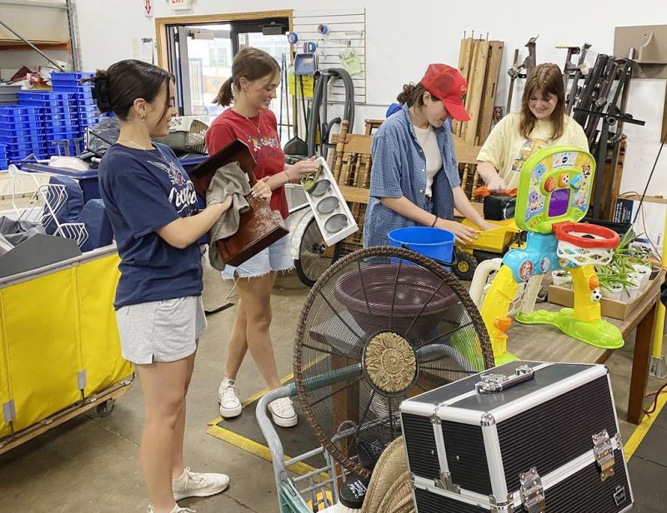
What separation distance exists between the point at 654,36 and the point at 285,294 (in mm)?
3098

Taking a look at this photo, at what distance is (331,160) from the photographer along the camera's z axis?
5.56m

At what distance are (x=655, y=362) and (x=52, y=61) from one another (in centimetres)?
712

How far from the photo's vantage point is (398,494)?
4.09 ft

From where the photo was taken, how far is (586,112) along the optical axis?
13.3 feet

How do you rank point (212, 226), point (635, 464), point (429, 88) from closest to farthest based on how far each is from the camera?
point (212, 226) → point (429, 88) → point (635, 464)

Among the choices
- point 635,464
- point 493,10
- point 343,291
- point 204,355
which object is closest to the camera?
point 343,291

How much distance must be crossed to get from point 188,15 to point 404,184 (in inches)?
204

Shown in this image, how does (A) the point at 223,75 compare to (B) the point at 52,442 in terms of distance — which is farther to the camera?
(A) the point at 223,75

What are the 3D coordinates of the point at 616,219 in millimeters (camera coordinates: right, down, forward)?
(1915, -251, 4242)

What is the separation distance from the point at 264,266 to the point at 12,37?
20.4 feet

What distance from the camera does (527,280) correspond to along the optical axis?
1.93 m

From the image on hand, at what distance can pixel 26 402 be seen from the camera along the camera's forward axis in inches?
100

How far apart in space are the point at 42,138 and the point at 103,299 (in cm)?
415

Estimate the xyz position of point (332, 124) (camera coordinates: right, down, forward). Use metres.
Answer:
(-0.01, -1.21, 5.72)

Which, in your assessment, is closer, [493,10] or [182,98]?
[493,10]

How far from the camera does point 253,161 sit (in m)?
2.01

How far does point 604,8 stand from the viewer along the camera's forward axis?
4.30 m

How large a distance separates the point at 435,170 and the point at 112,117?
4113mm

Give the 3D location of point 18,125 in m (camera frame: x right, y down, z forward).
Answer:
(-2.99, -1.25, 5.95)

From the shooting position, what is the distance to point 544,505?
1054mm

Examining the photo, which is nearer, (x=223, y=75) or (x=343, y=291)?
(x=343, y=291)

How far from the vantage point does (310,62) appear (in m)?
5.65
